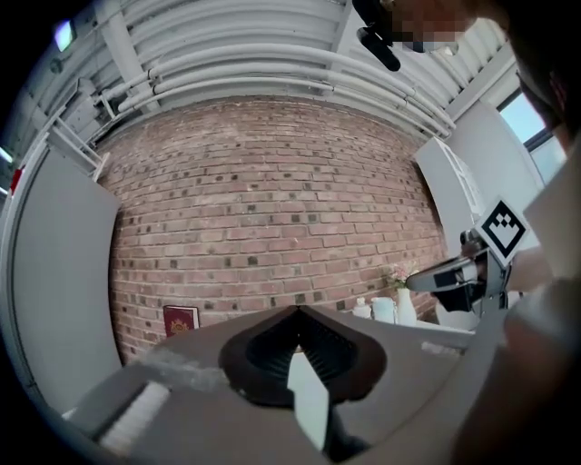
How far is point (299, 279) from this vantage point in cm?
54.6

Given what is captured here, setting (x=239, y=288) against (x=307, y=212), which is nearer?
(x=239, y=288)

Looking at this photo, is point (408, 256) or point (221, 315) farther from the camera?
point (408, 256)

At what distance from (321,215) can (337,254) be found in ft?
0.633

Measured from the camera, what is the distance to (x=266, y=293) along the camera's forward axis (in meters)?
0.513

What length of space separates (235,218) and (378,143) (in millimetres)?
1181

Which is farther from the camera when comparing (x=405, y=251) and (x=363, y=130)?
(x=363, y=130)

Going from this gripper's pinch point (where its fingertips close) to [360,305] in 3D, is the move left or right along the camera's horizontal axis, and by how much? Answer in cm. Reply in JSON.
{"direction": "right", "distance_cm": 25.1}

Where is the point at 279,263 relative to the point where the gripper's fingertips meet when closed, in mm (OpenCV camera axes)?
(-68, 60, 439)

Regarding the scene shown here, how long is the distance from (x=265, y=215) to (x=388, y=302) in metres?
0.625

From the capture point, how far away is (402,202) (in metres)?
0.743

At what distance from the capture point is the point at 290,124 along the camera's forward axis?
0.760 metres

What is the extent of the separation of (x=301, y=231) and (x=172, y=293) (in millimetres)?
630

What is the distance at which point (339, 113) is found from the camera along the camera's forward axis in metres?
0.896

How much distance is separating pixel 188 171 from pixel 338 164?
2.736 feet

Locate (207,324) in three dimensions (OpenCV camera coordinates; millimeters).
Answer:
(-349, 358, 442)

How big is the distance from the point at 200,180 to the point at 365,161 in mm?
982

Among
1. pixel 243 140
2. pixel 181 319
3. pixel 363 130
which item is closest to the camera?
pixel 181 319

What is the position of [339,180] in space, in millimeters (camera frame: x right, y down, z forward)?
(252, -306, 697)

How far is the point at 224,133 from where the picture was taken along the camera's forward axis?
2.211ft

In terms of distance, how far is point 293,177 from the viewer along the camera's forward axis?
656 mm

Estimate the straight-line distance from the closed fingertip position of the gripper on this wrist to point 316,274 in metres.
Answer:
0.472

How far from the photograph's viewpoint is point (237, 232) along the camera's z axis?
1.813 feet

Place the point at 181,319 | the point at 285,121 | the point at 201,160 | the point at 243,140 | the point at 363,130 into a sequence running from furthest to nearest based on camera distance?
the point at 363,130
the point at 285,121
the point at 243,140
the point at 201,160
the point at 181,319

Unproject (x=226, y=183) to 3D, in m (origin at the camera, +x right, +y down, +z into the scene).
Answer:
(-0.324, -0.252, 0.596)

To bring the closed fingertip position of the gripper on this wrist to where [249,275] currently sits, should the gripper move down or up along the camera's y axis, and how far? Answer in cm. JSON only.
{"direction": "down", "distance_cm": 10.4}

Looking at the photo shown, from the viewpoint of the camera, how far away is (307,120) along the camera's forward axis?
0.799 metres
